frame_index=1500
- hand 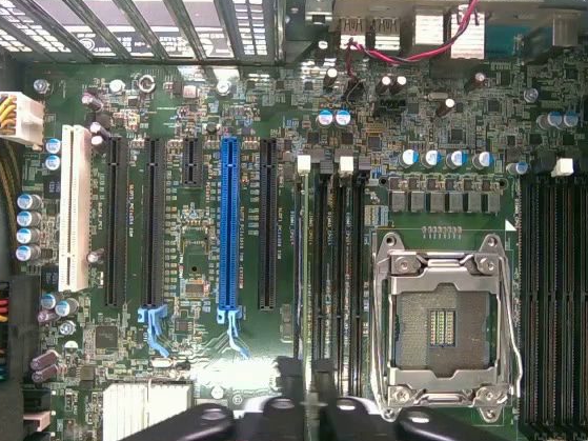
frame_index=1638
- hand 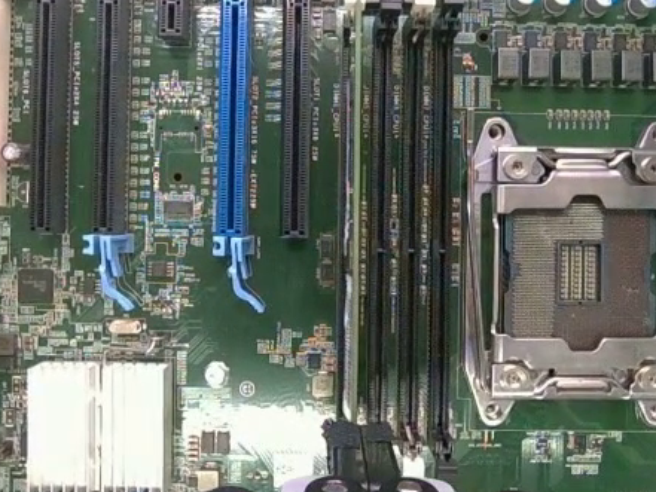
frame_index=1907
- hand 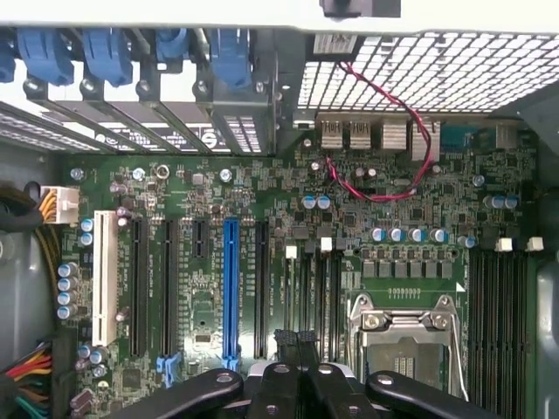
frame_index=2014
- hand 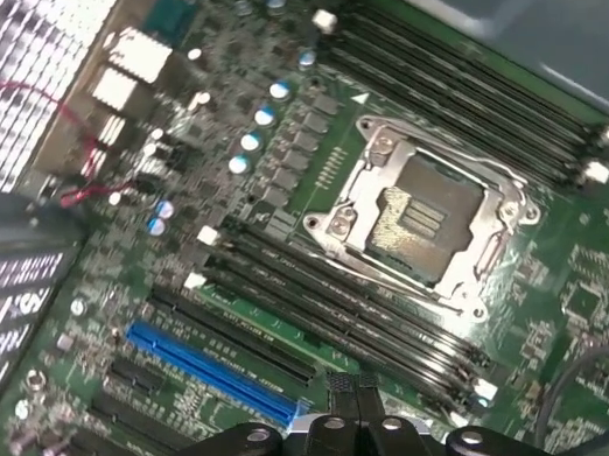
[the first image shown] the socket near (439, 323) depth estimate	0.23 metres.
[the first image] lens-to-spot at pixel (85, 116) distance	0.22 metres.
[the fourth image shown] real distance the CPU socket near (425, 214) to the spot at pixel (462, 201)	0.02 metres.
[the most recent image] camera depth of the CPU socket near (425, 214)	0.23 metres.
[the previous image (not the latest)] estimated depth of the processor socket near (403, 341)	0.23 metres.
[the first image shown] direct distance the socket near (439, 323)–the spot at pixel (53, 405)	0.22 metres.
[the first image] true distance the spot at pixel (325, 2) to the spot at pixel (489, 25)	0.09 metres.
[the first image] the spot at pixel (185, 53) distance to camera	0.22 metres.
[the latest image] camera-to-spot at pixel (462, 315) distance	0.23 metres.
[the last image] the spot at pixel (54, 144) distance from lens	0.21 metres.
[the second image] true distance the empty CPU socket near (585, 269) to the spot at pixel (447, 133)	0.07 metres.
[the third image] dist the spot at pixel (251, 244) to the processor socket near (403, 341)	0.12 metres.
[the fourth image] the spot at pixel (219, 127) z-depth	0.23 metres.
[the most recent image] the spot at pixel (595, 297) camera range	0.23 metres.
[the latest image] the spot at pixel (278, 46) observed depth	0.23 metres.
